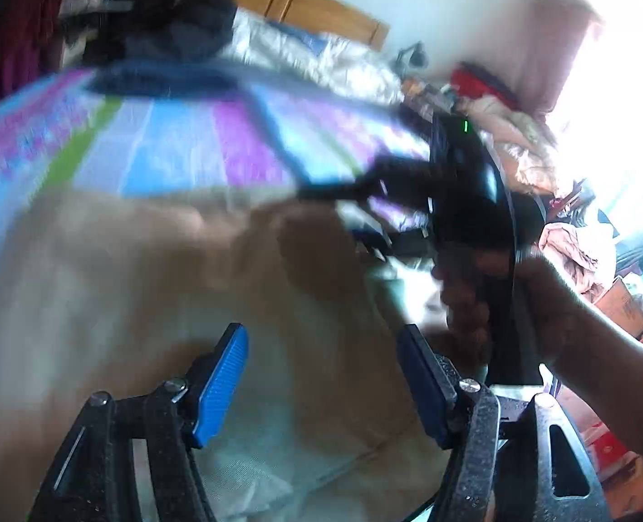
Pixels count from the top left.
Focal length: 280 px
At which pixel can you see the beige pants, and how far away, in centimeters? Answer in JSON. Answer: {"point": [141, 301], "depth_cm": 15.3}
